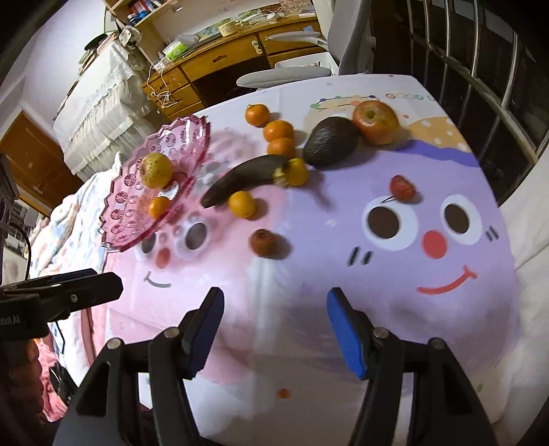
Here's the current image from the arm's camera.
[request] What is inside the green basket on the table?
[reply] The basket is pink rather than green, and it has yellow-orange fruits in it.
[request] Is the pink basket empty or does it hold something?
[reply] It holds a couple of yellow-orange fruits.
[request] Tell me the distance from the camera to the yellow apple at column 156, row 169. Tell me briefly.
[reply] 313 mm.
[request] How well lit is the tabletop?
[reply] Brightly lit
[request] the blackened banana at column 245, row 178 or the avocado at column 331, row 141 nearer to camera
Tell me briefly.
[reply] The avocado.
